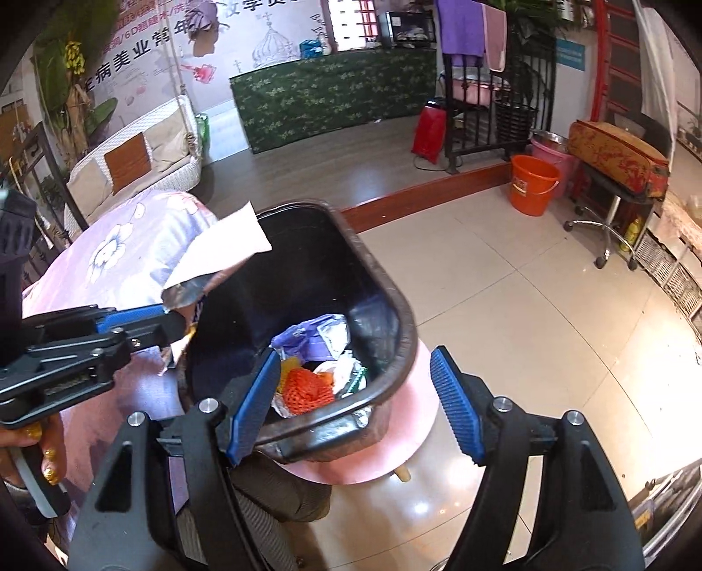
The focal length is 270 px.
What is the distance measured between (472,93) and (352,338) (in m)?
1.348

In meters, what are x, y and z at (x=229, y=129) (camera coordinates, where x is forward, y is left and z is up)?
(2.077, 1.210, 1.486)

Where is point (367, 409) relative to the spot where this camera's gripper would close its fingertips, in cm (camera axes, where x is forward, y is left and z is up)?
(4.2, -0.7, -4.9)

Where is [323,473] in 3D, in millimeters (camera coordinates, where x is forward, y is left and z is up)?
(373, 54, -319)

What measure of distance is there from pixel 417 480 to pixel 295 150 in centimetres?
214.5

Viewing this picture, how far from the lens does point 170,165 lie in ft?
3.759

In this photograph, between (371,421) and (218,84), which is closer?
(371,421)

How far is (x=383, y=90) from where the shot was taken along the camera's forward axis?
1.999 meters

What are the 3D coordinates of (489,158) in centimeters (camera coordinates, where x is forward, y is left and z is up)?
(141.5, -84.4, 79.1)

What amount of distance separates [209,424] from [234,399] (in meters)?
0.016

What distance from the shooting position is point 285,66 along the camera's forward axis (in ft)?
5.234

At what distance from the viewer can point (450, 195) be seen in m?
1.368

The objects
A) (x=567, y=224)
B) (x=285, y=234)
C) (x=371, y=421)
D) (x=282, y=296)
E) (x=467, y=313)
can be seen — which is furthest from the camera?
(x=567, y=224)

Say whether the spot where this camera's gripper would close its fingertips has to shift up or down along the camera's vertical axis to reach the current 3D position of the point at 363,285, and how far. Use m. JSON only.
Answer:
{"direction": "up", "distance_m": 0.035}

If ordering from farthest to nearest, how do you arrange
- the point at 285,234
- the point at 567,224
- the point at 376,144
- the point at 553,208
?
1. the point at 376,144
2. the point at 553,208
3. the point at 567,224
4. the point at 285,234

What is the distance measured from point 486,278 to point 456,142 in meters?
0.804

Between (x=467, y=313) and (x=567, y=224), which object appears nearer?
(x=467, y=313)

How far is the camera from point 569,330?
767mm

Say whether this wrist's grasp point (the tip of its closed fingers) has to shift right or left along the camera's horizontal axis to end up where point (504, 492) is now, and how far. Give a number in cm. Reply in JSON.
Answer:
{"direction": "right", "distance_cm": 3.5}

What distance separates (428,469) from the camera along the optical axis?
58.2 centimetres

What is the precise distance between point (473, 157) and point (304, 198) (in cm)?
147.2

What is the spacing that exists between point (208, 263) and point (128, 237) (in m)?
0.366

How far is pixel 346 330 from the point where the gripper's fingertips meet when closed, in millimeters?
337

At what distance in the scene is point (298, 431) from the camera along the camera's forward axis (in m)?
0.160

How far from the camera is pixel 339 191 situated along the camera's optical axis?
1.316 m

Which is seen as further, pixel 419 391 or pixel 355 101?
pixel 355 101

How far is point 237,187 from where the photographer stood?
5.232ft
